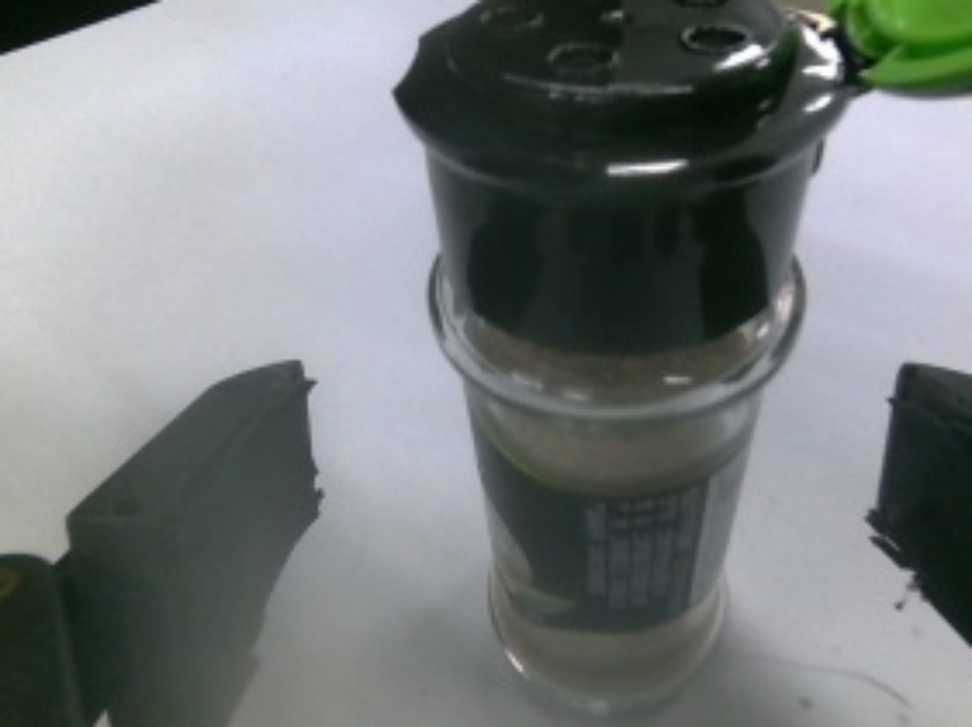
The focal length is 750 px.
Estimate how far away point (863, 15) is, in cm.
6.9
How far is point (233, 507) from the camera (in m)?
0.073
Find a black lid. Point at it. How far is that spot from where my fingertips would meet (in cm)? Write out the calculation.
Where the fingertips would meet: pixel (587, 399), depth ≈ 11.2 cm
Black lid: pixel (624, 98), depth ≈ 5.4 cm
Forward = object depth - fingertip depth = 5.4 - 11.2 = -5.8 cm
Right of the fingertips ≈ -0.2 cm
Down from the fingertips ≈ -2.5 cm
Distance = √(forward² + right² + down²) = √((-5.8)² + (-0.2)² + (-2.5)²) = 6.3 cm
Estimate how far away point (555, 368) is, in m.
0.072
